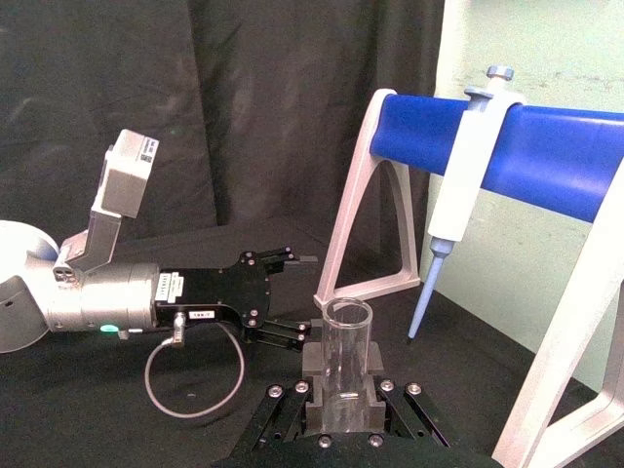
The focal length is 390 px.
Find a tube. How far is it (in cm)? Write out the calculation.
Location: (347, 317)
Edges: (323, 365), (366, 366)
Size in the image = √((366 − 323)² + (366 − 365)²) = 43 px
Actual size ≈ 1.6 cm
Depth = focal length × actual size ÷ size in the image = 390 × 1.6 ÷ 43 = 14.5 cm
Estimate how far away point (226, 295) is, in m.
0.333
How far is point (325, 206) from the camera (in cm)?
84.1
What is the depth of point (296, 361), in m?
0.425
